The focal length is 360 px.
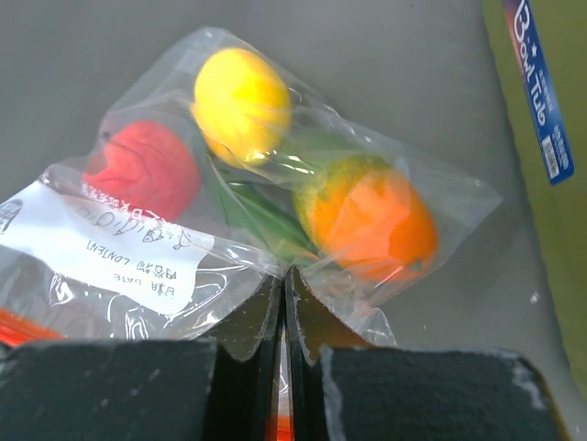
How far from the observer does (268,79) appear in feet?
0.76

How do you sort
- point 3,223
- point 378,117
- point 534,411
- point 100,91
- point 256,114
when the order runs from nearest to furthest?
point 534,411
point 3,223
point 256,114
point 378,117
point 100,91

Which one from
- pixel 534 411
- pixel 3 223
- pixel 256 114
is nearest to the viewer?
pixel 534 411

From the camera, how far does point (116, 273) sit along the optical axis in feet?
0.61

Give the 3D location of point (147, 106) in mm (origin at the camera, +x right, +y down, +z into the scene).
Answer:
(-127, -102, 310)

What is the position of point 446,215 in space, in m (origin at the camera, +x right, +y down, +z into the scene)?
(0.103, -0.005, 0.241)

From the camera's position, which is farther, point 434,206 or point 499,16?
point 434,206

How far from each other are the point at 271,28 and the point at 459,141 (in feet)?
0.57

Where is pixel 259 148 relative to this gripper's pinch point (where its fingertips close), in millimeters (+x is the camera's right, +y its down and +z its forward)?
(-18, -68, 79)

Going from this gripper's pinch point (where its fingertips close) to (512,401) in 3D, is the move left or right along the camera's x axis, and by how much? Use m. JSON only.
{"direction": "right", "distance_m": 0.023}

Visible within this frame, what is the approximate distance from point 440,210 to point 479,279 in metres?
0.05

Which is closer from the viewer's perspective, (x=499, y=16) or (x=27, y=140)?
(x=499, y=16)

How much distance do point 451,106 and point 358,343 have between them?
226 mm

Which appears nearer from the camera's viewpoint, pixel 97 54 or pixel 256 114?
pixel 256 114

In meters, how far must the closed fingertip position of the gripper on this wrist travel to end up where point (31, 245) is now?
0.13

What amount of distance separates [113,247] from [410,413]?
18.8 centimetres

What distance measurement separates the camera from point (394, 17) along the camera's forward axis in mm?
267

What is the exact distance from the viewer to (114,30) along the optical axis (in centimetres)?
33.6

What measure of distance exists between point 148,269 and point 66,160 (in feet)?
0.68

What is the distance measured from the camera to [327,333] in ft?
0.26

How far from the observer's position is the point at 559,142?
0.505ft

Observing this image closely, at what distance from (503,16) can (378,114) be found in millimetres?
92

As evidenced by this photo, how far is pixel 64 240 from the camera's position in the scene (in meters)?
0.18

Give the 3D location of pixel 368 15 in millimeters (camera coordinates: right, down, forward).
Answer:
(57, -159, 273)

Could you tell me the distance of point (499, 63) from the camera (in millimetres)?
215

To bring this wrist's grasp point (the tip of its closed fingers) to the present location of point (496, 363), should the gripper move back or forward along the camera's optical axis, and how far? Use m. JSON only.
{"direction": "back", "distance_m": 0.116}

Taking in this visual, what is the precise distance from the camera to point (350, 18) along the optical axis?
27.6 cm
